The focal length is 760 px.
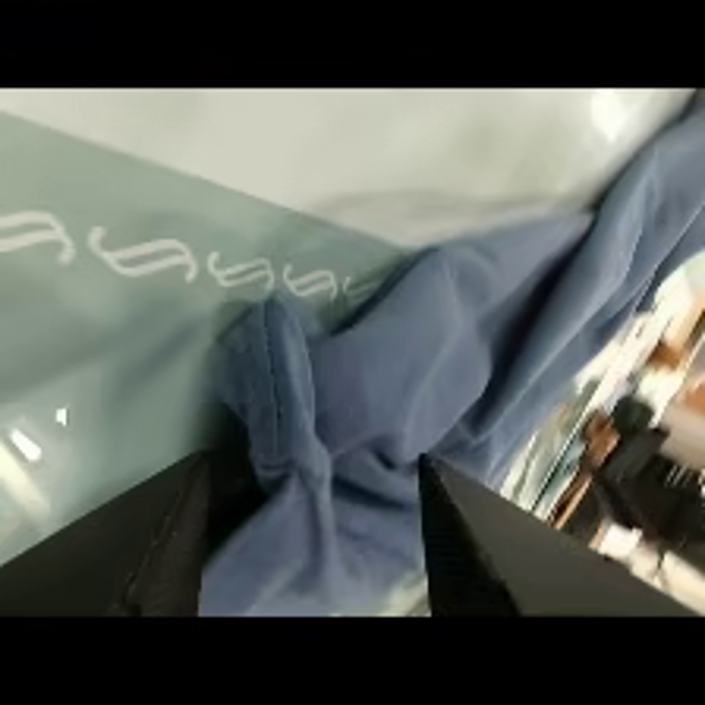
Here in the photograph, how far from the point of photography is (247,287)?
0.20 metres

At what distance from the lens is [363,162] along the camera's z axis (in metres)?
0.22

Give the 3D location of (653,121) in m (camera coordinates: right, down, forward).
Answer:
(0.196, -0.147, 0.457)

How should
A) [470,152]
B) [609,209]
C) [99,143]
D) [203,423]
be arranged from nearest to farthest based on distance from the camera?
[99,143], [203,423], [470,152], [609,209]

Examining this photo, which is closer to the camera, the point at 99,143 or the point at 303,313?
the point at 99,143

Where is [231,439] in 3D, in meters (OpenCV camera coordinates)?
(-0.030, 0.023, 0.236)

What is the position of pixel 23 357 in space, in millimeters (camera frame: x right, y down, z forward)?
(-61, -2, 151)

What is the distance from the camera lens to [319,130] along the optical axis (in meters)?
0.20

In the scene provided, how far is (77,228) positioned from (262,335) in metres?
0.07

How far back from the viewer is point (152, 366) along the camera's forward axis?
187mm

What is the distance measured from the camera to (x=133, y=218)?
157mm

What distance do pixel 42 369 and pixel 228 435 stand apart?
3.33 inches

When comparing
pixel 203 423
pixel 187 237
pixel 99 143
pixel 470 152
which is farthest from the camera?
pixel 470 152

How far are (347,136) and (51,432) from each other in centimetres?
10.9

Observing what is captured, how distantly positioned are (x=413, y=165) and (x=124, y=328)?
0.388 ft

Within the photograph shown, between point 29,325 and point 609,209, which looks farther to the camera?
point 609,209

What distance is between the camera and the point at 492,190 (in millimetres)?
311

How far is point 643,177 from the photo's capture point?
461mm

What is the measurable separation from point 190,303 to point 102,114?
59 millimetres

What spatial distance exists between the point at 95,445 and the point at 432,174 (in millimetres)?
146

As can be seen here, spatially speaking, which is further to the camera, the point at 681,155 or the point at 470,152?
the point at 681,155

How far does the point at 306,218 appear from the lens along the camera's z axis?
210 millimetres

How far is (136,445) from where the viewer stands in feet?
0.65
